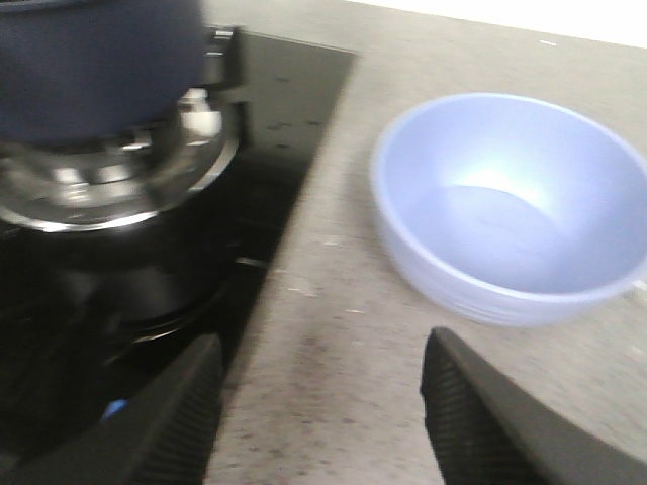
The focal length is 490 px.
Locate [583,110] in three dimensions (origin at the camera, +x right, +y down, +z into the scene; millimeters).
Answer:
(218, -103, 424)

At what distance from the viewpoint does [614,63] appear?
1.552ft

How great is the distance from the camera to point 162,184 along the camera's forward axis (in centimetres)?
32.9

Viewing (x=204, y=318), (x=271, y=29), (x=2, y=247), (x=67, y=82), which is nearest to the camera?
(x=67, y=82)

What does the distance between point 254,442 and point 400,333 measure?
0.10 m

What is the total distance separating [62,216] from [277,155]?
147mm

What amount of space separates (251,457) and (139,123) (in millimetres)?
186

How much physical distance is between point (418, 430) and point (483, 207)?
15.4 centimetres

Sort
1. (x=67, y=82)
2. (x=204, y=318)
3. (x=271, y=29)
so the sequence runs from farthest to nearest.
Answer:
(x=271, y=29), (x=204, y=318), (x=67, y=82)

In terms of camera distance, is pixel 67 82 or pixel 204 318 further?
pixel 204 318

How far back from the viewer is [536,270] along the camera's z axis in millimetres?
303

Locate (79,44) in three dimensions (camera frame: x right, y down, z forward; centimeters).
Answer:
(-11.4, -8.6, 23.0)

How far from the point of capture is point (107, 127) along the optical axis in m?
0.27

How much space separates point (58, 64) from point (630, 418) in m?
0.33

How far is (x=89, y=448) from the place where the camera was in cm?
7.0

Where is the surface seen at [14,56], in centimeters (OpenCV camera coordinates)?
(-14.1, -7.9, 22.4)

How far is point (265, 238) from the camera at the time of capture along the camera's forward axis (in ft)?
1.03

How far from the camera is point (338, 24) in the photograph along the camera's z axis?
501 mm

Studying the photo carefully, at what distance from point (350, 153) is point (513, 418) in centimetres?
31.5

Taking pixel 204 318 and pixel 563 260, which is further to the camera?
pixel 563 260

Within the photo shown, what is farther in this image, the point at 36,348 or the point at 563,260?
the point at 563,260

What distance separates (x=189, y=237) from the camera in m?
0.31

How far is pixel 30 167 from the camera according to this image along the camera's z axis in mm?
324
